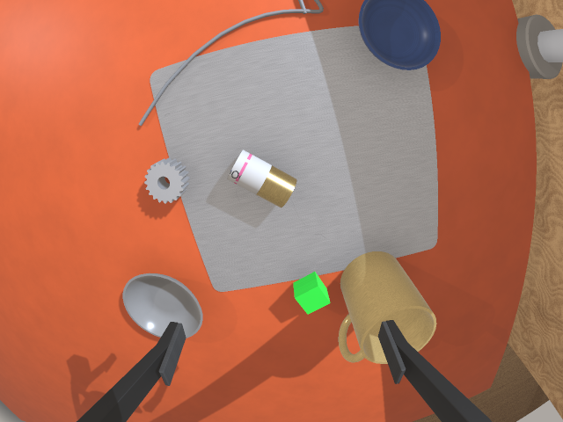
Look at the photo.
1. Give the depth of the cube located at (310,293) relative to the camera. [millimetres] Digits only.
315
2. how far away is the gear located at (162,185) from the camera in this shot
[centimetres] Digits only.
28
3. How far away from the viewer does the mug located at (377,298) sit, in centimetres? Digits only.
26
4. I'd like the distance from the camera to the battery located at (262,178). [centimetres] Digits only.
27
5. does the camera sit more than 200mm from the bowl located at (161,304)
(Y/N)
Y
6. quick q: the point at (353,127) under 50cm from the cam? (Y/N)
Y
